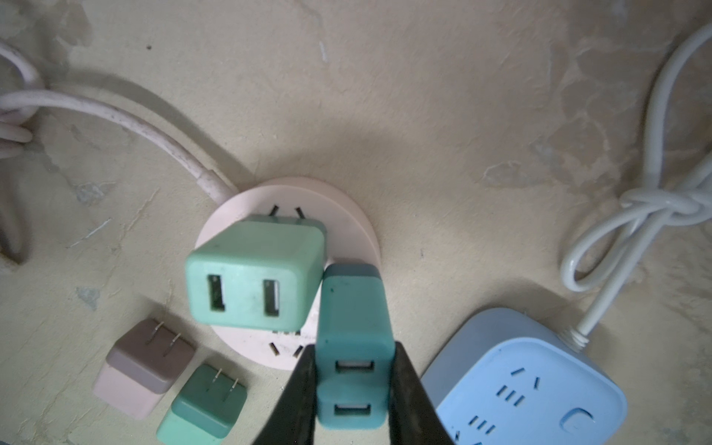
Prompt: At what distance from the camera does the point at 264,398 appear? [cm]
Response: 18.8 centimeters

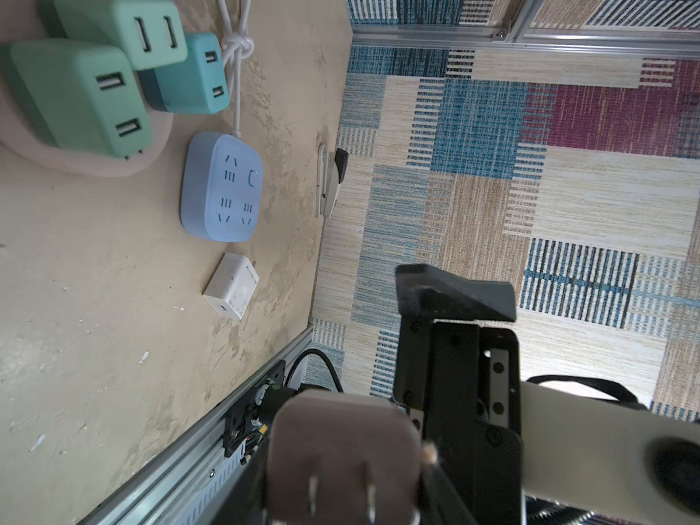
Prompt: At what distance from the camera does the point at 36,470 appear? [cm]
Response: 19.1 centimeters

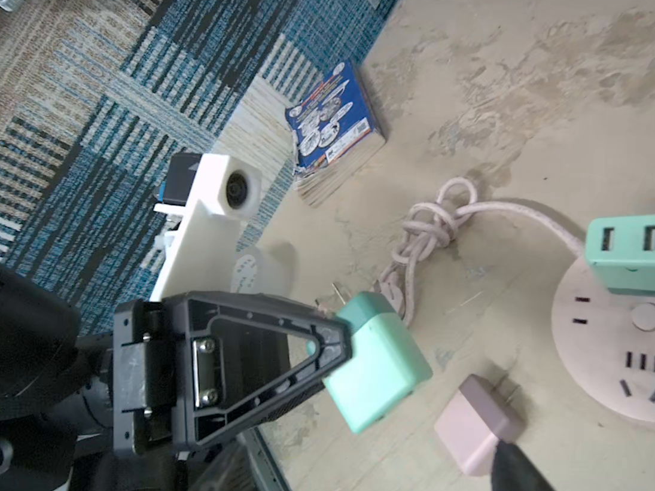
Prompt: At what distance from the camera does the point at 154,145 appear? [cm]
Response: 59.4 centimeters

